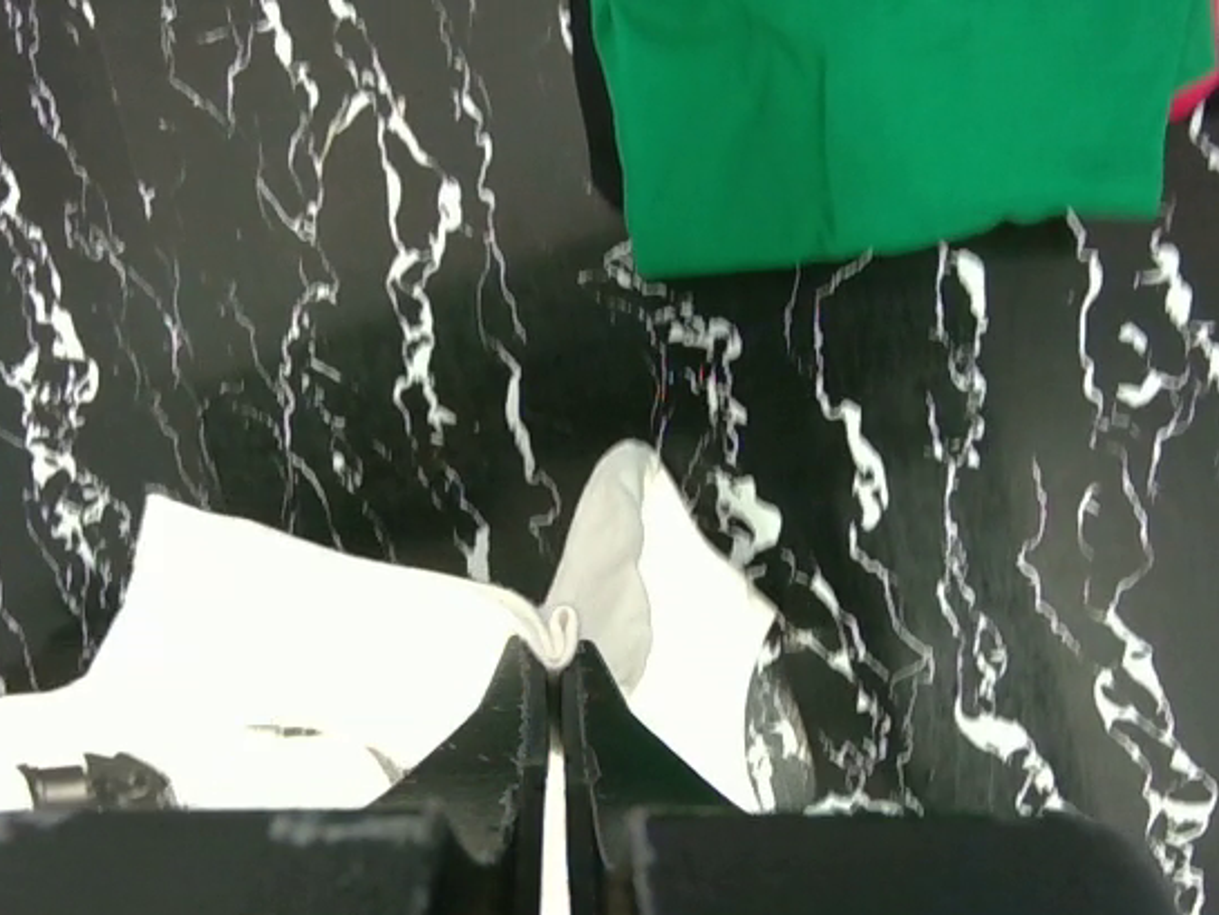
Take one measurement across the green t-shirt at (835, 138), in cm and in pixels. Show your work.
Physical size: about 18.4 cm
Edges: (618, 138), (1161, 138)
Size in the image = 1161 - 618 = 543 px
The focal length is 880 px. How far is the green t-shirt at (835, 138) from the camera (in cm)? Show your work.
Depth = focal length * physical size / size in the image = 880 * 18.4 / 543 = 29.8 cm
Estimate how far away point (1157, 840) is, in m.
0.36
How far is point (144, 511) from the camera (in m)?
0.45
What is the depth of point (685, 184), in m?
0.33
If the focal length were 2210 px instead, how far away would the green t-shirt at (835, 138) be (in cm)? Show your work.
Depth = focal length * physical size / size in the image = 2210 * 18.4 / 543 = 74.9 cm
